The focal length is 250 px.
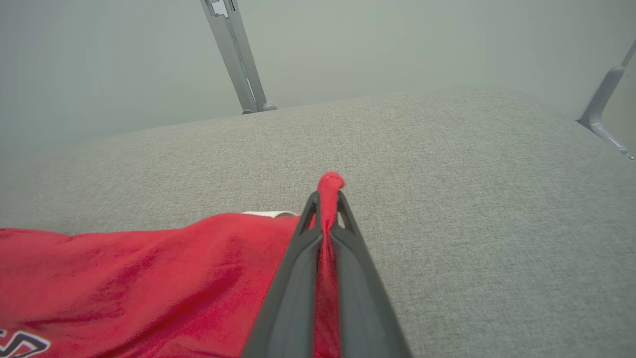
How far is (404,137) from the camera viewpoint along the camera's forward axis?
10.52 inches

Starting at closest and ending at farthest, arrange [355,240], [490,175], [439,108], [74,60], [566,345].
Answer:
1. [355,240]
2. [566,345]
3. [490,175]
4. [439,108]
5. [74,60]

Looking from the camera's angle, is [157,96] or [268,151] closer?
[268,151]

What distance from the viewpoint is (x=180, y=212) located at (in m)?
0.225

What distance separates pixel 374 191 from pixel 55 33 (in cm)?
83.7

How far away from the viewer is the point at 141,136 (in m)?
0.383

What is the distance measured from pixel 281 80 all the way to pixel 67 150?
0.461 metres

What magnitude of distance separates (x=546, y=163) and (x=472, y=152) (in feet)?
0.205

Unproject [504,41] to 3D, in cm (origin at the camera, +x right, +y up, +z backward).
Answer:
(45.1, 33.0, -57.4)

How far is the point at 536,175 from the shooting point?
8.27 inches

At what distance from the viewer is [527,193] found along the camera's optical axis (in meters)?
0.197

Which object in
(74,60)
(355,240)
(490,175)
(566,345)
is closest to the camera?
(355,240)

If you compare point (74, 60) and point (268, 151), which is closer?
point (268, 151)

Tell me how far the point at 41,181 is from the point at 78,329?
298 millimetres

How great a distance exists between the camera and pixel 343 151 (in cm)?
26.2

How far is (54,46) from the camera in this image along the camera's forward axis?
565 mm

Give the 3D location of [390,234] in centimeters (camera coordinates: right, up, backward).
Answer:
(5.4, -4.2, -18.2)

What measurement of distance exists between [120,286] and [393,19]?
2.152 feet

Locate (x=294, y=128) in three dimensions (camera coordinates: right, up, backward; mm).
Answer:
(-30, 64, -317)

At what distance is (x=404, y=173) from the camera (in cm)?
22.6

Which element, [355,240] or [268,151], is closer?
[355,240]

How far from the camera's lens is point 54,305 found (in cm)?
14.5

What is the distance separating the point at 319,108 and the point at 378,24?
0.345 meters
